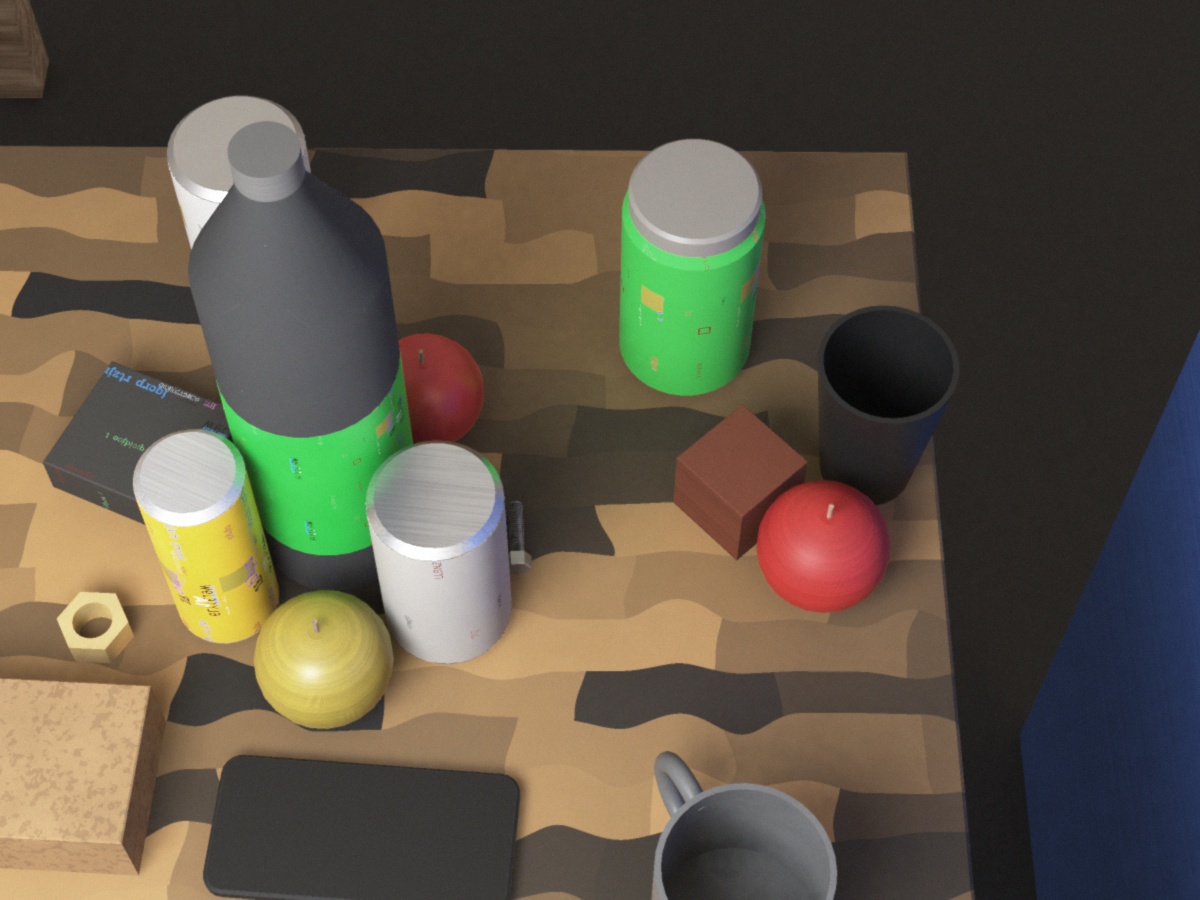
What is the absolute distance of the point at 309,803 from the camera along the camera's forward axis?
103.0 cm

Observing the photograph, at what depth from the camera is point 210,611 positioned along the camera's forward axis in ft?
3.44

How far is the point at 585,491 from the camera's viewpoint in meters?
1.13

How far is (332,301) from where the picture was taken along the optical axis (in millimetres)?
899

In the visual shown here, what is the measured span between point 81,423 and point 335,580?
0.17 metres

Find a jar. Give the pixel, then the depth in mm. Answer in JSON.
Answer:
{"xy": [690, 266], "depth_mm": 1056}

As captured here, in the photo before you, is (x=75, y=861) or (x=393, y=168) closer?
(x=75, y=861)

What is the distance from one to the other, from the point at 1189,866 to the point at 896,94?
1.23 meters

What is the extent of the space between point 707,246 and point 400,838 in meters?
0.33

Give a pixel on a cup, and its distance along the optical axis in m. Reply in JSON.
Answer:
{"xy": [882, 383], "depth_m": 1.117}

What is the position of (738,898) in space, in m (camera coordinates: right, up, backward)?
(0.067, -0.218, -1.010)

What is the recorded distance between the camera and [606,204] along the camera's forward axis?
1234 millimetres

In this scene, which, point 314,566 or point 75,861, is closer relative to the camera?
point 75,861

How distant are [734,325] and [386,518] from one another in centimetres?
23.9

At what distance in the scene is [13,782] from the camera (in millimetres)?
996

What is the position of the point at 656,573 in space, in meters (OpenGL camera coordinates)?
(0.030, -0.066, -1.107)

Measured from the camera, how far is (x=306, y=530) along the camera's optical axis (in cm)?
104.5

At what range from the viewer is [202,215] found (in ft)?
3.66

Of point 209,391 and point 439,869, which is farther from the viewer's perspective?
point 209,391
